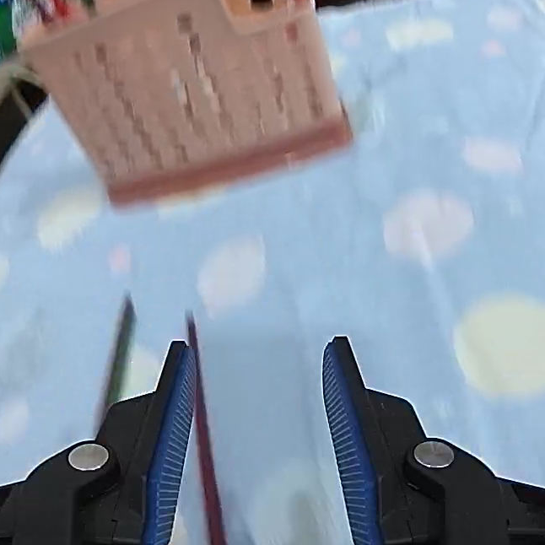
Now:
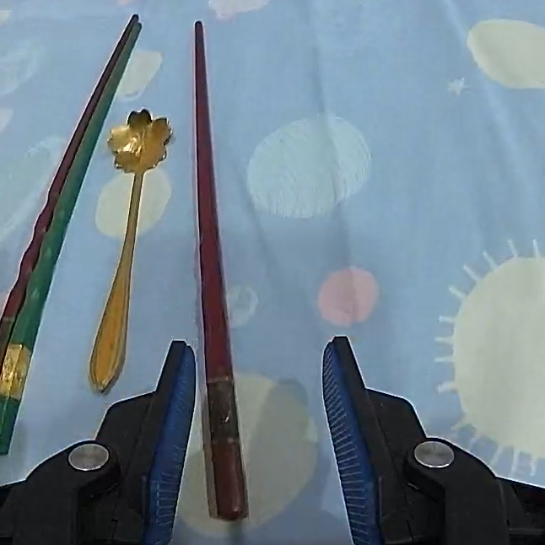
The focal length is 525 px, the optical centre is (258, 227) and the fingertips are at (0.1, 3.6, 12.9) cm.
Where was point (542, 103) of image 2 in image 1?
[526, 418]
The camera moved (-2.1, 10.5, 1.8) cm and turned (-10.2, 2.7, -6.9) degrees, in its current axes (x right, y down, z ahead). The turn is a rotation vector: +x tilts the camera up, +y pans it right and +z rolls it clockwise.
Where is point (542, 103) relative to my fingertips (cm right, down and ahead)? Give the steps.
In image 1: (526, 418)
Lens distortion: too large to triangulate
Depth by eye: about 18.3 cm
Right of the camera: about 11.3 cm
Down from the camera: about -5.0 cm
Offset = (right, down, depth) - fingertips = (11.3, -5.0, 18.3) - (0.1, 3.6, 12.9) = (11.2, -8.6, 5.4) cm
Would closing now pinch that exact spot? no
